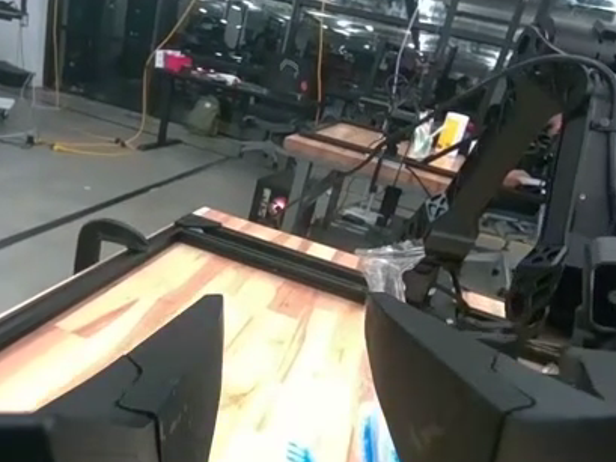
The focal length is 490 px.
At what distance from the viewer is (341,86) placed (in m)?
4.856

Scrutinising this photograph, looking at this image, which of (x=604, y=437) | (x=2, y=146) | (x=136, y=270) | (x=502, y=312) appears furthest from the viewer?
(x=2, y=146)

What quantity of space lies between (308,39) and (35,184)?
2.938m

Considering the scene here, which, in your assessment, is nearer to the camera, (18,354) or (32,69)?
(18,354)

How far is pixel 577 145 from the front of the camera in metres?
0.432

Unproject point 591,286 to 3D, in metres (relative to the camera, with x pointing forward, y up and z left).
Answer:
(0.295, -0.032, -0.160)

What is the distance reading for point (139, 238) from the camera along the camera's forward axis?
0.651 m

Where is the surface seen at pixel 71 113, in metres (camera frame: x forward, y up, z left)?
(5.016, 1.272, 2.558)

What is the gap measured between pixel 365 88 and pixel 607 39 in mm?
4492

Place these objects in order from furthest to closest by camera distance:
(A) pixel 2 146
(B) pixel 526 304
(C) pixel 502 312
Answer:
(A) pixel 2 146
(C) pixel 502 312
(B) pixel 526 304

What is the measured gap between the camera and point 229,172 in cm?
455.8

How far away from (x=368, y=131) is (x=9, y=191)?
2.246 m

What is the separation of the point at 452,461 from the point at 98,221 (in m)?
0.651

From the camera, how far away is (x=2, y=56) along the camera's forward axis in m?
4.516

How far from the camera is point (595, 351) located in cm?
27.8

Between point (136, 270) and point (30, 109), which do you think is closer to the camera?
point (136, 270)

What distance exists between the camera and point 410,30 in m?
4.591

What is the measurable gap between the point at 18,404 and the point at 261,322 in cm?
28.8

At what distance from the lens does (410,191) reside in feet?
6.361

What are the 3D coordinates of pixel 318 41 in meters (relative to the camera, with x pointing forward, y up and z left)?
(4.785, 1.853, -0.090)

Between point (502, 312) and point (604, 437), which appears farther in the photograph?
point (502, 312)

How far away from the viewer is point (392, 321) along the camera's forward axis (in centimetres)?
9.2

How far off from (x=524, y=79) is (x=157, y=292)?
47.2 cm
